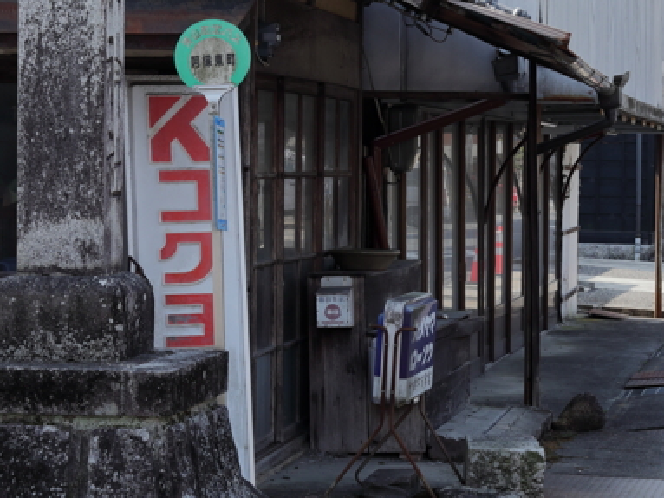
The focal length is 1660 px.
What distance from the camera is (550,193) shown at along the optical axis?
64.6 feet

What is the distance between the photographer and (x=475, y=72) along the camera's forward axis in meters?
11.9

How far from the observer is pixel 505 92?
38.0 feet

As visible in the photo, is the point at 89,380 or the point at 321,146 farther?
the point at 321,146

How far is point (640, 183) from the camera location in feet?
112

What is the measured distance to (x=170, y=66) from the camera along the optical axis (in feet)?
29.5

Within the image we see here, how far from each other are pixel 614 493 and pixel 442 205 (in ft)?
16.3

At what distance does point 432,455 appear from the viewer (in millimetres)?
10288

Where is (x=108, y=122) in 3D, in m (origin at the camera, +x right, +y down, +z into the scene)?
(-0.96, -0.55, 7.27)

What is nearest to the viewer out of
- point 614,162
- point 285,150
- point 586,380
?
point 285,150

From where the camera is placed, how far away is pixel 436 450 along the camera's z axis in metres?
10.2

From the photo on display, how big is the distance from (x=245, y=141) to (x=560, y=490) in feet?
9.54

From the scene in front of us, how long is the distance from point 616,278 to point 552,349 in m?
10.6

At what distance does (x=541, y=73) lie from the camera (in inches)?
486

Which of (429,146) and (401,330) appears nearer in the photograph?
(401,330)

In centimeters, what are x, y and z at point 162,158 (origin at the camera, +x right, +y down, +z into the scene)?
(-89, -48, 887)

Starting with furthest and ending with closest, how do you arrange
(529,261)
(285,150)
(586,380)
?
(586,380), (529,261), (285,150)

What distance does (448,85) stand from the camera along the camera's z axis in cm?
1206

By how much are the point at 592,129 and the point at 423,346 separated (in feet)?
17.4

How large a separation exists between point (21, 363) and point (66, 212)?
669mm

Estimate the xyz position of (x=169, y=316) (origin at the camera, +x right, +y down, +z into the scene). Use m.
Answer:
(-0.84, 0.35, 8.78)

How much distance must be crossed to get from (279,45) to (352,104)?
2098 millimetres

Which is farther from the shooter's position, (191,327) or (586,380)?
(586,380)
